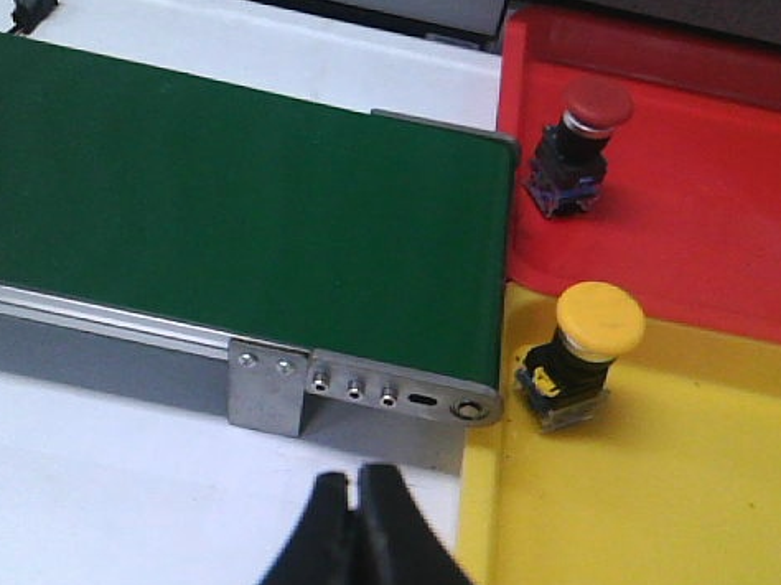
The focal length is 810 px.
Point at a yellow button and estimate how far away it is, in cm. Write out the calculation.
Pixel: (600, 320)
Opposite edges: (582, 281), (618, 355)
Span in pixels = sqrt((618 - 582)^2 + (355 - 281)^2) = 82 px
True span ≈ 3.7 cm
Distance = focal length * true span / span in pixels = 810 * 3.7 / 82 = 36.5 cm
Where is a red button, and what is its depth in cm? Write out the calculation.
Pixel: (600, 102)
Opposite edges: (563, 94), (632, 111)
Span in pixels = sqrt((632 - 563)^2 + (111 - 94)^2) = 71 px
True span ≈ 3.6 cm
Distance = focal length * true span / span in pixels = 810 * 3.6 / 71 = 41.1 cm
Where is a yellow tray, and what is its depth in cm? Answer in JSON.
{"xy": [681, 544], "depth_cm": 36.7}
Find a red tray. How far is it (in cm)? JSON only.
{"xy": [737, 218], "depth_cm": 49.8}
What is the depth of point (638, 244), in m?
0.475
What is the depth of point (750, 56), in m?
0.540
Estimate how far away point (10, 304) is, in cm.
33.3
